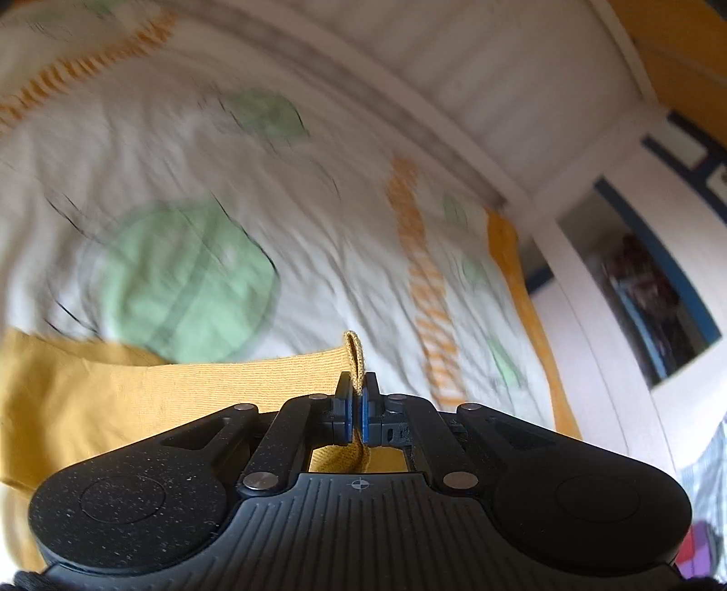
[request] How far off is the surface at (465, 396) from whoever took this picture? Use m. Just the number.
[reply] 0.543
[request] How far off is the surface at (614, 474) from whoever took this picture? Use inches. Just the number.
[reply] 2.0
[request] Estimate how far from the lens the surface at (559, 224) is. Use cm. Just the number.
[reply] 114.1
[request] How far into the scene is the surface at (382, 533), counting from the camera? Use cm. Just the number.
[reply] 4.7
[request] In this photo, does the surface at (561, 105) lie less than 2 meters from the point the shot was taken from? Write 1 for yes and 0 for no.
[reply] 1
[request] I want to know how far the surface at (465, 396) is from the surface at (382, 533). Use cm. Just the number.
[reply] 53.9
